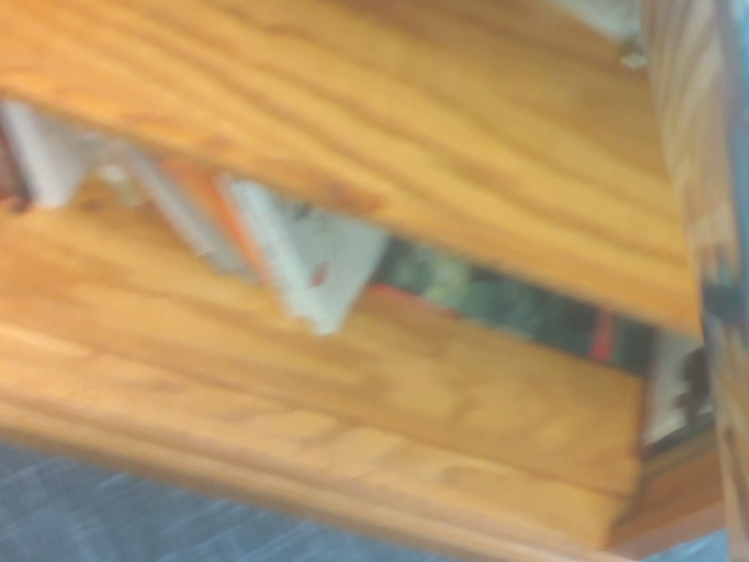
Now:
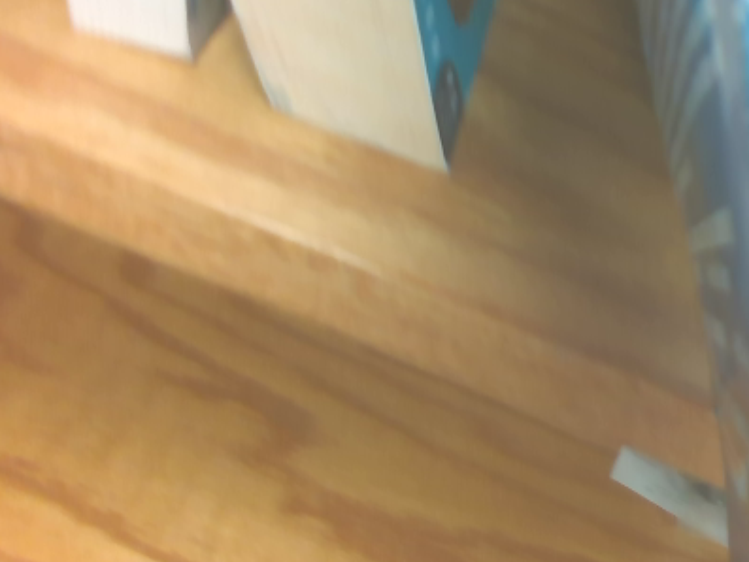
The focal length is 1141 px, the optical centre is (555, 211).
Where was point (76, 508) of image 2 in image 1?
out of view
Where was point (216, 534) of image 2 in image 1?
out of view
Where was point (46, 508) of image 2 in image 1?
out of view
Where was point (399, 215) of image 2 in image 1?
out of view
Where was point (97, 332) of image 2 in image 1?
out of view
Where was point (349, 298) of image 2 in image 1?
out of view
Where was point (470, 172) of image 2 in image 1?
out of view
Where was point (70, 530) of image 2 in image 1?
out of view
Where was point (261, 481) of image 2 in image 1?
out of view
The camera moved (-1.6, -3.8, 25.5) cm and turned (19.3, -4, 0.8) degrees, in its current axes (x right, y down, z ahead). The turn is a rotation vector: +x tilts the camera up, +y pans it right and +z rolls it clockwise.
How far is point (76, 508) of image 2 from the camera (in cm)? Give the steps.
Match in image 1: out of view, so can't triangulate
Estimated depth ≈ 50.2 cm
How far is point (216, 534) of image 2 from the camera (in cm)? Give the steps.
Match in image 1: out of view, so can't triangulate
Estimated depth ≈ 51.7 cm
